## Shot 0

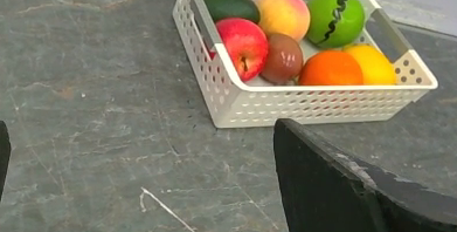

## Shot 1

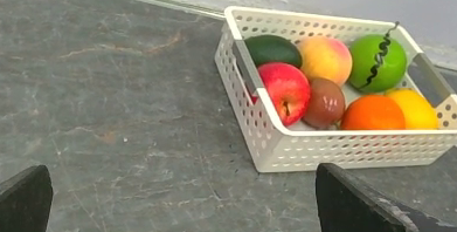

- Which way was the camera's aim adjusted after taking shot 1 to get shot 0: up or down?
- down
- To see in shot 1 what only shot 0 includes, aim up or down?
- down
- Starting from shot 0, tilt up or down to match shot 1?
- up
